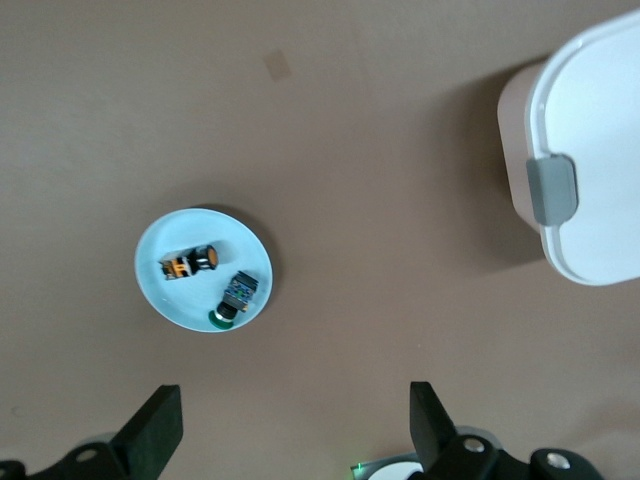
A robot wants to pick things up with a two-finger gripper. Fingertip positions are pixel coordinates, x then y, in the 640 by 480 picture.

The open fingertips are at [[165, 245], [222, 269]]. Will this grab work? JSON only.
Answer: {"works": true}

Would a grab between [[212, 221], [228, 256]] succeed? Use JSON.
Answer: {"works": false, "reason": "misses"}

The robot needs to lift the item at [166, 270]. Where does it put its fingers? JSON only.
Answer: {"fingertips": [[184, 241], [199, 275]]}

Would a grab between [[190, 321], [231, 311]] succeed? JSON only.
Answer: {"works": false, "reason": "too_narrow"}

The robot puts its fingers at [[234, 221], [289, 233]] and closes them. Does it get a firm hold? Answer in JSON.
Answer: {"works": false, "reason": "finger_hits_object"}

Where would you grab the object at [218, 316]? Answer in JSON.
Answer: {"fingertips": [[221, 280], [267, 309]]}

